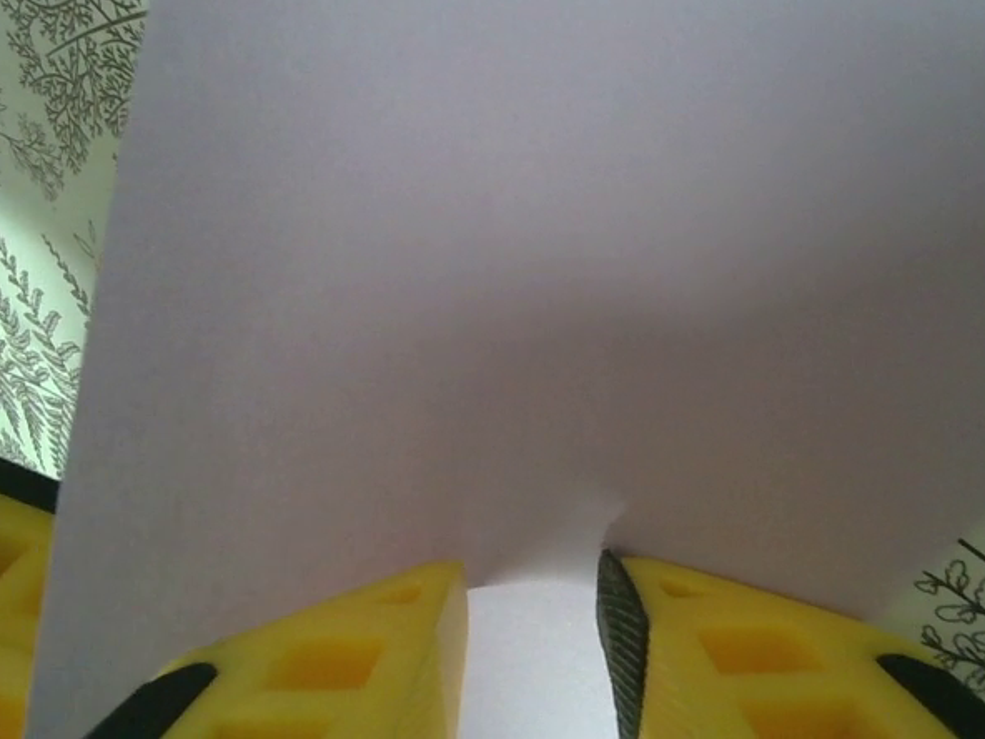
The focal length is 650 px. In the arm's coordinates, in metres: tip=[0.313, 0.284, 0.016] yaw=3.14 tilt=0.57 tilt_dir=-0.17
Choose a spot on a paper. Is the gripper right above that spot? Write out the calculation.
Paper: pixel (521, 255)
Where the gripper would land: (560, 567)
Offset right in the image ≈ -0.005 m
Offset up in the image ≈ 0.047 m
Image right, in the arm's axes = (cos(yaw), sin(yaw)) = (cos(3.14), sin(3.14)) = (-1.000, 0.002)
Image up, in the arm's axes = (-sin(yaw), cos(yaw)) = (-0.002, -1.000)
Move = offset right × image right + offset up × image up = -0.005 × (-1.000, 0.002) + 0.047 × (-0.002, -1.000) = (0.005, -0.047) m
Goal = tip + move = (0.313, 0.284) + (0.005, -0.047) = (0.318, 0.237) m
Length of the move = √(0.005² + (-0.047)²) = 0.047 m
Lined up (within 0.02 m)? 0.047 ≥ 0.02, so no
